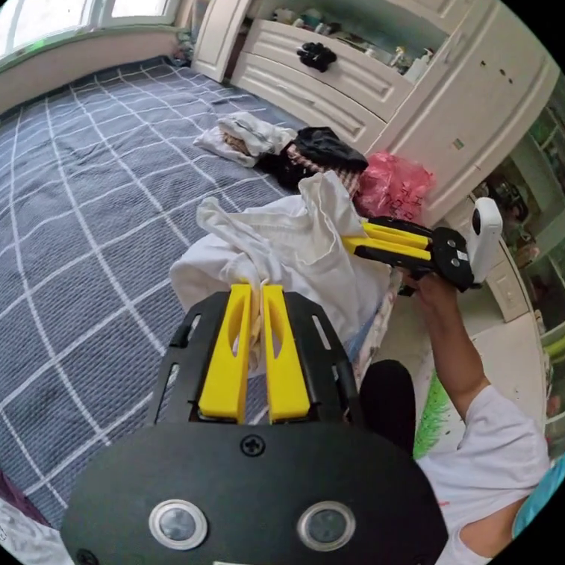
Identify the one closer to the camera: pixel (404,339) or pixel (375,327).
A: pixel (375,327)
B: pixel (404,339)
A: pixel (375,327)
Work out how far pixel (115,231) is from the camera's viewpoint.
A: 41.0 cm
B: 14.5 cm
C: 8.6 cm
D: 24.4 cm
A: 41.0 cm
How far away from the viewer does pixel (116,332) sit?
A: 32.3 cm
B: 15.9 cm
A: 32.3 cm
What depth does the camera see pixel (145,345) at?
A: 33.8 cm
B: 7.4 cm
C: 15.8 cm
A: 33.8 cm
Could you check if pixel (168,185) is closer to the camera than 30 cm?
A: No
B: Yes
A: No
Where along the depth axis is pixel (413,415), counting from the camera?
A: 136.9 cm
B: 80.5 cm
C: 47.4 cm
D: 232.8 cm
C: 47.4 cm
